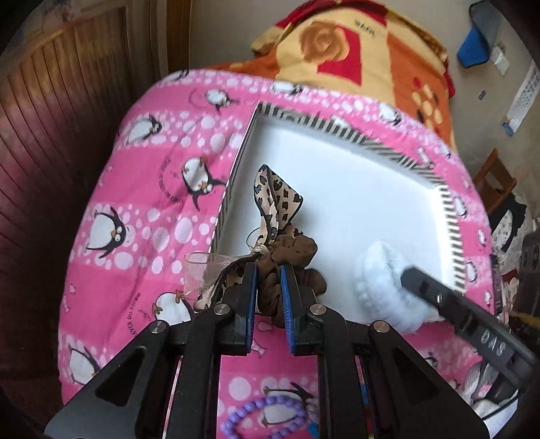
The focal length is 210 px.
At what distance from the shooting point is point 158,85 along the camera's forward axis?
0.257 m

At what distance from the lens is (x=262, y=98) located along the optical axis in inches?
11.03

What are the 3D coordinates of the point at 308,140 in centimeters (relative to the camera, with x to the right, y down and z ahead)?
(5.1, -10.5, 26.4)

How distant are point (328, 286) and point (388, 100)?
37.3 centimetres

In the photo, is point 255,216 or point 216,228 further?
point 255,216

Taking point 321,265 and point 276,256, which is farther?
point 321,265

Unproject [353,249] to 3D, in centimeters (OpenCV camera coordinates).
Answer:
(9.0, 3.2, 21.1)

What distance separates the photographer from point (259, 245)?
0.138 meters

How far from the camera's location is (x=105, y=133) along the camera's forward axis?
0.307m

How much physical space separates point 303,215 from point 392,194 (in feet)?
0.494

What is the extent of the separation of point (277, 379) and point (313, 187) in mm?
202

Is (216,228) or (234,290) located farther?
(216,228)

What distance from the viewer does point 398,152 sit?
0.251m

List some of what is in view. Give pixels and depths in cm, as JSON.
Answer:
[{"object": "brown scrunchie", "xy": [290, 257], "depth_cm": 12.5}]

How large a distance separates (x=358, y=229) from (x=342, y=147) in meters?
0.121

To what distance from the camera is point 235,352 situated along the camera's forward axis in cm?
6.4

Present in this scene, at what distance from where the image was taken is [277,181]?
16.1 cm

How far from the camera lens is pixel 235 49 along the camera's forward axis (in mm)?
449
